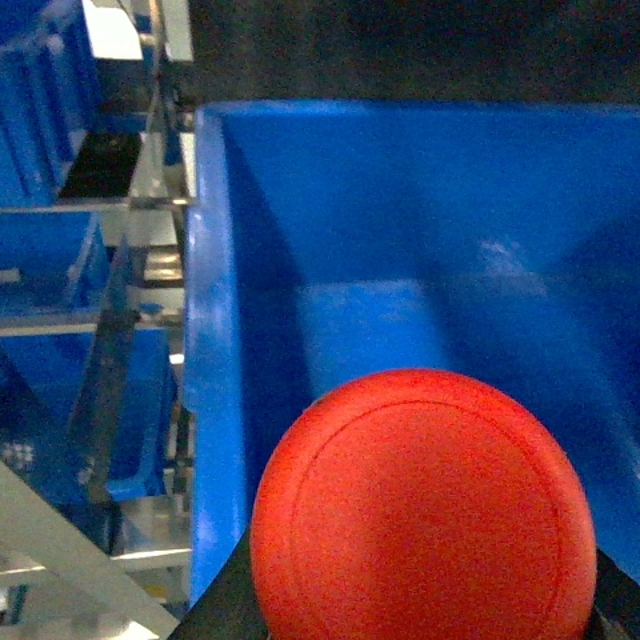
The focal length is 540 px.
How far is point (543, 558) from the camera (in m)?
0.064
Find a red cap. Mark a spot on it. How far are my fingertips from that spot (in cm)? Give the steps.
Where the fingertips would meet: at (392, 453), depth ≈ 10.0 cm
Red cap: at (420, 512), depth ≈ 6.4 cm
Forward = object depth − fingertip depth = 6.4 − 10.0 = -3.6 cm
Right of the fingertips ≈ 0.0 cm
Down from the fingertips ≈ -0.1 cm
Total distance = √(forward² + right² + down²) = √((-3.6)² + 0.0² + (-0.1)²) = 3.6 cm
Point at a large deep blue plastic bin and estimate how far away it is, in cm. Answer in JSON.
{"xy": [563, 256], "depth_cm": 52.0}
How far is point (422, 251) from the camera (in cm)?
48.3
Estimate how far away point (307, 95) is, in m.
0.379
